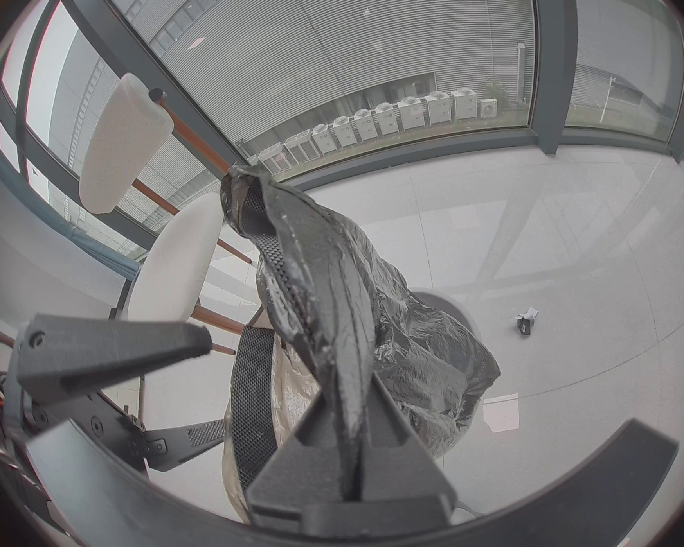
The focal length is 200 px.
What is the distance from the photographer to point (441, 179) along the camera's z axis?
2.262ft

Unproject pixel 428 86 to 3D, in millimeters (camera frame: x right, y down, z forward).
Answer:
(321, -705, 544)

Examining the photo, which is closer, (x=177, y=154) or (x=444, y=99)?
(x=444, y=99)

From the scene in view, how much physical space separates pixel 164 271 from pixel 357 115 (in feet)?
2.806

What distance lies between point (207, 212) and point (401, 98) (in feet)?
2.591

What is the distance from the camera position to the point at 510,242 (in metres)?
0.496

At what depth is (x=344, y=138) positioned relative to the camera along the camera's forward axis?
0.800 meters

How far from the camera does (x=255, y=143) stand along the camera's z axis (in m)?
0.820

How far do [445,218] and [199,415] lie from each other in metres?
1.275

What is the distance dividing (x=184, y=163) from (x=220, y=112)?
1.374 feet

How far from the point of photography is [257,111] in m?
0.678

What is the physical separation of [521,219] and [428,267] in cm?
36.6

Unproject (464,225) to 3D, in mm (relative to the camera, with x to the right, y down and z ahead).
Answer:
(398, -155, 582)

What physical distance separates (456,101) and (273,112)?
75.3 centimetres

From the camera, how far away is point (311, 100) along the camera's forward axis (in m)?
0.644

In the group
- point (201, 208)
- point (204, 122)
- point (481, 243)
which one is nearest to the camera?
point (201, 208)

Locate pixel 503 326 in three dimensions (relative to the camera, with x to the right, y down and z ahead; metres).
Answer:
(0.417, 0.141, 0.427)

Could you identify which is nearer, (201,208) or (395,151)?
(201,208)

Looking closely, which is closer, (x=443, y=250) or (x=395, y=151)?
(x=443, y=250)

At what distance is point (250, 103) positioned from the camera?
641 millimetres

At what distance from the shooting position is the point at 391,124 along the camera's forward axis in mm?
717

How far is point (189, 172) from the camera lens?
3.062 feet

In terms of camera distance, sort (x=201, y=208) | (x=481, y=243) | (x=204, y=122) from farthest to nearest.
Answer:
(x=204, y=122)
(x=481, y=243)
(x=201, y=208)
